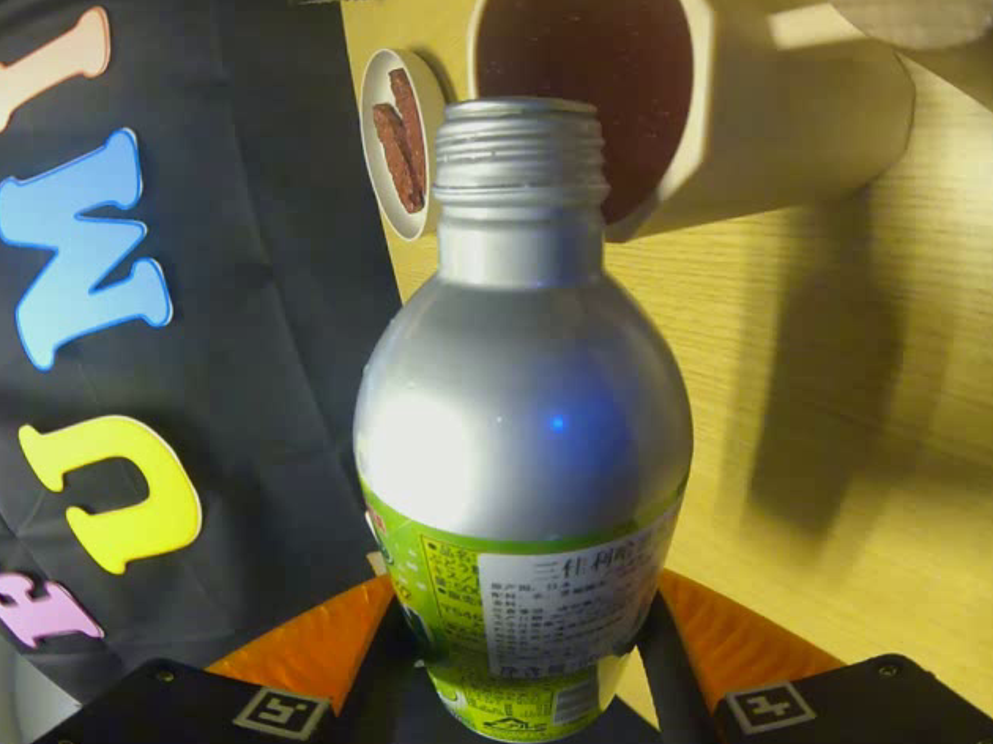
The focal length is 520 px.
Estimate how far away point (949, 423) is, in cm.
14.1
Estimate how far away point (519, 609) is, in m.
0.086
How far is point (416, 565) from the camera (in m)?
0.087
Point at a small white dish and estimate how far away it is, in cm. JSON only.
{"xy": [410, 223], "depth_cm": 48.6}
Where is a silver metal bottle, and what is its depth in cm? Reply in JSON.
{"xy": [522, 435], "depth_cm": 7.3}
